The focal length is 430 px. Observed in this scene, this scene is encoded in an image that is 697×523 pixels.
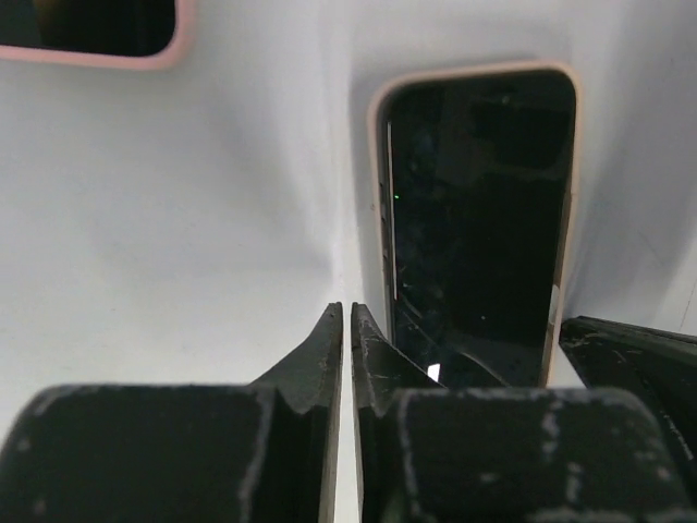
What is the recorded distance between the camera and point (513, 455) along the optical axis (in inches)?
1.15

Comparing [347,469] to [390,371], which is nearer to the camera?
[390,371]

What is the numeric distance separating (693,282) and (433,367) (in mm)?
132

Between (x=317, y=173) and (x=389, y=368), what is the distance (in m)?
0.09

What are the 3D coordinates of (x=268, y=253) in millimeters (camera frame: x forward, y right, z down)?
(161, -31, -3)

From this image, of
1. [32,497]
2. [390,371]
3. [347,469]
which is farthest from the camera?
[347,469]

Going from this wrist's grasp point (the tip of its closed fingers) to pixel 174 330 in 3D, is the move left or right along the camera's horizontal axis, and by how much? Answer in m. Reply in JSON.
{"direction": "left", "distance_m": 0.068}

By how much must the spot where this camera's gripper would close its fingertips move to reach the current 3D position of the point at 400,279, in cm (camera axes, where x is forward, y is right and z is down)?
(1.2, 2.1, -1.0)

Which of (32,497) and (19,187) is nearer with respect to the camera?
(32,497)

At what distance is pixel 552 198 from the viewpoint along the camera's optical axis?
0.515ft

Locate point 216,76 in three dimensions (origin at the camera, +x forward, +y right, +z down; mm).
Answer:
(135, -43, -59)

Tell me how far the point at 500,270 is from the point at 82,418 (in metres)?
0.16

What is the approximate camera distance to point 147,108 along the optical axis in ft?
0.44

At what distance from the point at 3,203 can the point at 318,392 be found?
136 mm

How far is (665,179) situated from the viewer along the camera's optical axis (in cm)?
17.2

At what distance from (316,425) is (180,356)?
13.9cm

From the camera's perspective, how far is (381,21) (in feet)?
0.44

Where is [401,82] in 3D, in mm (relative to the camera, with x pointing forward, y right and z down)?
(141, 18, -60)

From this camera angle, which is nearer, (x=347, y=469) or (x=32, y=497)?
(x=32, y=497)

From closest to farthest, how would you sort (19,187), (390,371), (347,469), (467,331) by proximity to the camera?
1. (390,371)
2. (19,187)
3. (467,331)
4. (347,469)

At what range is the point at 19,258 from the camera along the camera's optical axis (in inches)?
5.80

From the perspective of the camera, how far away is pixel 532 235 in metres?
0.16

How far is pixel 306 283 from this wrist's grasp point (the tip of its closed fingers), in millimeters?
26

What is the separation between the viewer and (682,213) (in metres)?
0.18

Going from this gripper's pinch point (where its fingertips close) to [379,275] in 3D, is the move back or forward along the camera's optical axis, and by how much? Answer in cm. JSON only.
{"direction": "forward", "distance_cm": 2.2}

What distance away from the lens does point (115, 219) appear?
14.7 cm

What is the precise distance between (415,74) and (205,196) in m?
0.09
